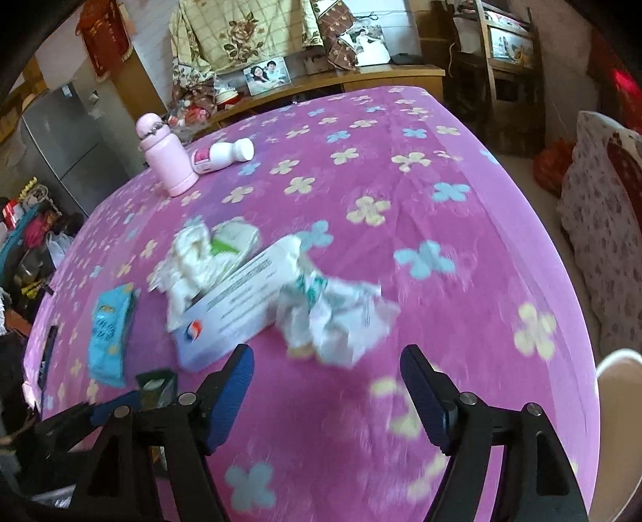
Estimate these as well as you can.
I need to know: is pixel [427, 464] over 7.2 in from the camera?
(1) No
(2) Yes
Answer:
(1)
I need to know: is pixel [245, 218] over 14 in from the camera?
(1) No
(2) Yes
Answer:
(1)
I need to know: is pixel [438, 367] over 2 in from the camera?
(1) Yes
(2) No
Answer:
(1)
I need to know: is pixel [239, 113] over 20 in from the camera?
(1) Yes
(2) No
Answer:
(1)
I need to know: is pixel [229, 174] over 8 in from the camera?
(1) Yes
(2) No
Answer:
(1)
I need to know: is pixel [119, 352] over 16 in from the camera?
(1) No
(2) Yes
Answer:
(1)
